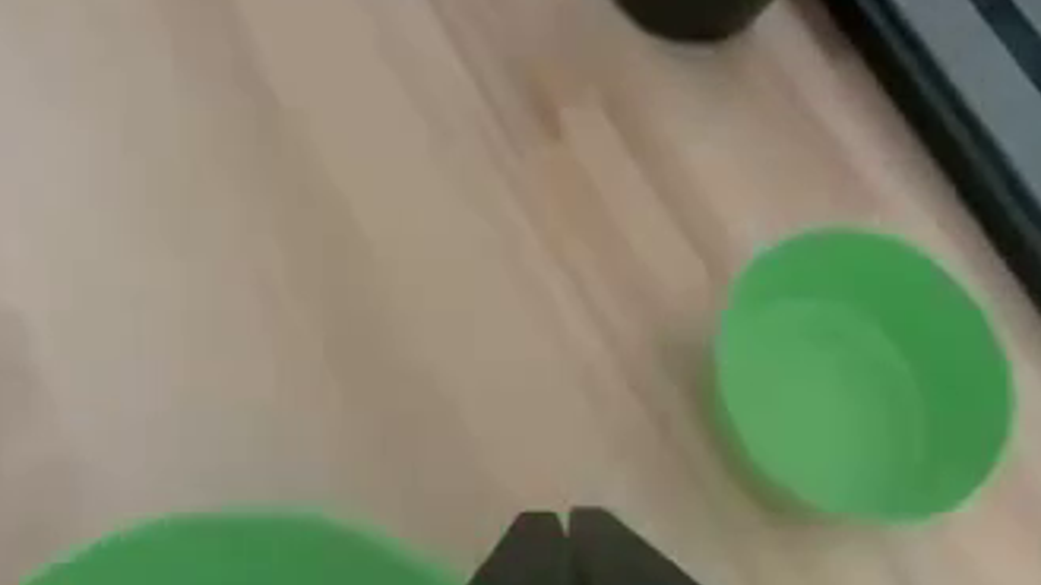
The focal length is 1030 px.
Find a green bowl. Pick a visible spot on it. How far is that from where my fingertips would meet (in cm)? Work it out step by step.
Where the fingertips would meet: at (563, 553), depth ~ 10.9 cm
Green bowl: at (865, 393), depth ~ 42.2 cm
Forward = object depth - fingertip depth = 42.2 - 10.9 = 31.3 cm
Right of the fingertips ~ 15.5 cm
Down from the fingertips ~ -1.2 cm
Straight-line distance = sqrt(forward**2 + right**2 + down**2) = sqrt(31.3**2 + 15.5**2 + (-1.2)**2) = 34.9 cm
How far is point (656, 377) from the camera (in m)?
0.425
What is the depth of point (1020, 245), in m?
0.459
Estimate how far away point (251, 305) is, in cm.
25.6
